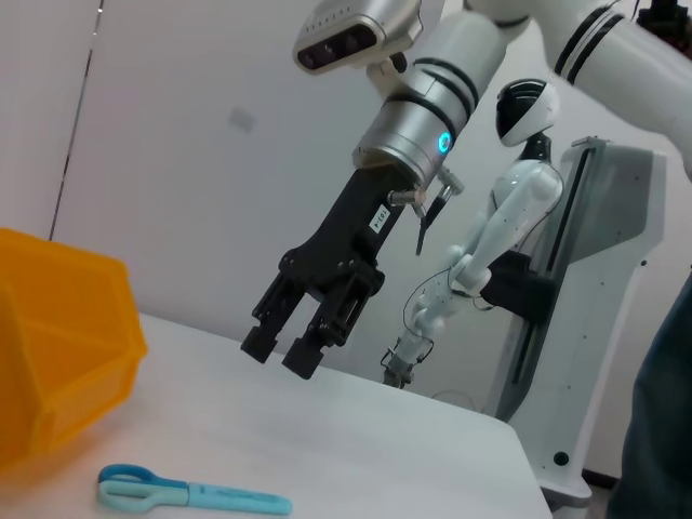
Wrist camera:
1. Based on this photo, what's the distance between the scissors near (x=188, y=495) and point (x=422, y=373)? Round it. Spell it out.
Two hundred five centimetres
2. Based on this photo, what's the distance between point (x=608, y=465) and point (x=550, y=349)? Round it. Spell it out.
One hundred six centimetres
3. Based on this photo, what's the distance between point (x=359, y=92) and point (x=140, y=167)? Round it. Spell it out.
Twenty-eight centimetres
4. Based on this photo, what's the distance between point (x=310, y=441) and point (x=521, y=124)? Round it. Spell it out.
One hundred sixty-four centimetres
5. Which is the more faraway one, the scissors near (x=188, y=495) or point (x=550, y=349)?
Point (x=550, y=349)
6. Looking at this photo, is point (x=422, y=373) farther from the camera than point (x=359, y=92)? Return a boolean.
True
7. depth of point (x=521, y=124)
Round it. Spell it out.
One hundred ninety-nine centimetres
